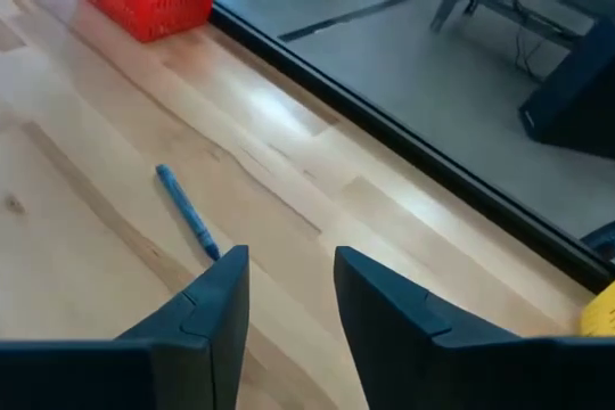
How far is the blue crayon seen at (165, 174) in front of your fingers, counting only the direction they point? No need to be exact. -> 17 cm
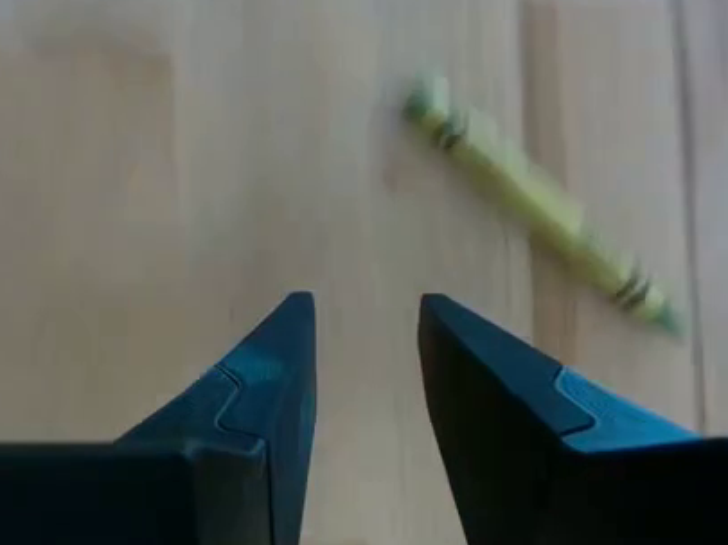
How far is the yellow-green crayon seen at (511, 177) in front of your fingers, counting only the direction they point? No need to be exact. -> 5 cm
